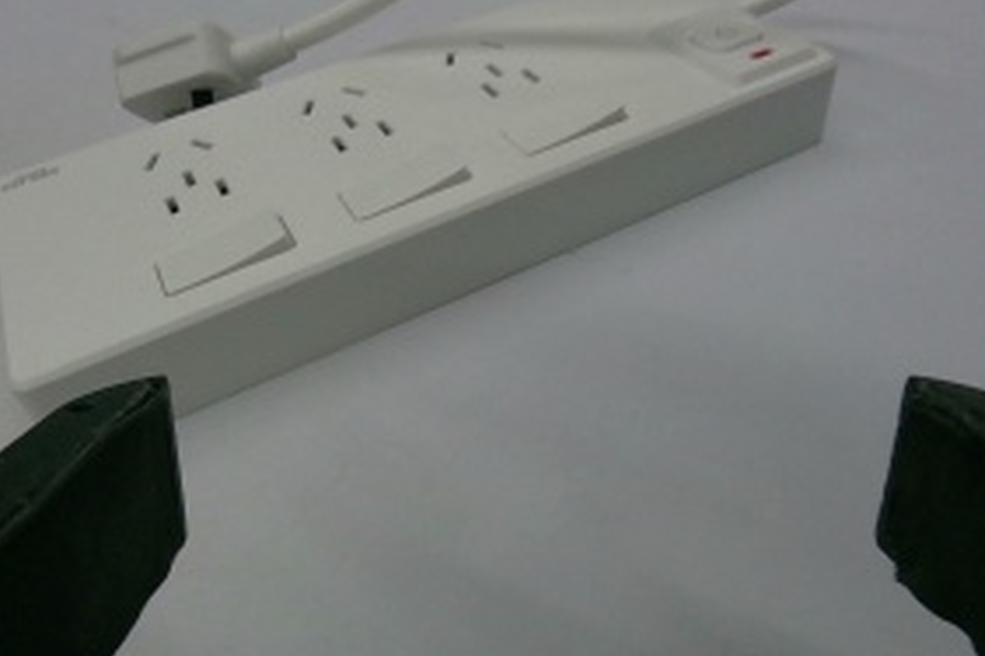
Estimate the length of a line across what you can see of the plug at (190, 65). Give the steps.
Physical size ≈ 4.9 cm
Edge pixels: (121, 89), (280, 36)
Size in pixels = √((280 − 121)² + (89 − 36)²) = 168 px
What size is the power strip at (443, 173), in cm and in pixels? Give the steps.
Physical size ≈ 20.7 cm
Edge pixels: (4, 325), (817, 45)
Size in pixels = √((817 − 4)² + (325 − 45)²) = 860 px
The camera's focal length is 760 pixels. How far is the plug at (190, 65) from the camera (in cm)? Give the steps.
Distance = focal length × physical size / size in pixels = 760 × 4.9 / 168 = 22.2 cm
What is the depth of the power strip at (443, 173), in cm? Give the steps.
Distance = focal length × physical size / size in pixels = 760 × 20.7 / 860 = 18.3 cm
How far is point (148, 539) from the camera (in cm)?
8.3
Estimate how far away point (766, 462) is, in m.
0.145
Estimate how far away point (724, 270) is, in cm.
18.2
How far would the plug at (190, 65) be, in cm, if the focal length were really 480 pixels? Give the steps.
Distance = focal length × physical size / size in pixels = 480 × 4.9 / 168 = 14.0 cm
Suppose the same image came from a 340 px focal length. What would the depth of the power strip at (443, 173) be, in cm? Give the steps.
Distance = focal length × physical size / size in pixels = 340 × 20.7 / 860 = 8.2 cm
